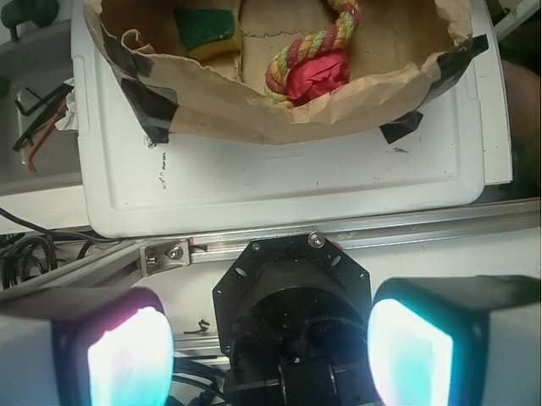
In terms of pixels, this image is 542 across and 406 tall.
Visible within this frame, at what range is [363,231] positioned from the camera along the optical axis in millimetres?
283

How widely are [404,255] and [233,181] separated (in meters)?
0.192

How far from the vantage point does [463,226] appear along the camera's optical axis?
0.280m

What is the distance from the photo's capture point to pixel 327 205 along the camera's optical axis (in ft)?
0.924

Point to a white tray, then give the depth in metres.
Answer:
(279,181), 0.285 metres

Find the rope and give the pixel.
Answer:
[318,44]

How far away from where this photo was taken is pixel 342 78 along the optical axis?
22.8 centimetres

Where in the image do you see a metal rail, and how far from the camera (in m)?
(229, 245), 0.286 m

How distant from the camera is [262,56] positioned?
26.6cm

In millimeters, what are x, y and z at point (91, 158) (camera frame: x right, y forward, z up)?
(-174, 286, 51)

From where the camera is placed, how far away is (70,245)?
0.307 m

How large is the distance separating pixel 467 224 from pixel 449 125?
106 millimetres

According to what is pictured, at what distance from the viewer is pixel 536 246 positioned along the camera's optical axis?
0.283m

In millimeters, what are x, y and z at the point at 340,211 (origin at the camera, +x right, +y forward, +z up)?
(84, 281, -4)

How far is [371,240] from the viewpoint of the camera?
283 millimetres

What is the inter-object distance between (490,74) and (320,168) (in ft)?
0.725

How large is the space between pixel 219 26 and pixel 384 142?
19.6 cm
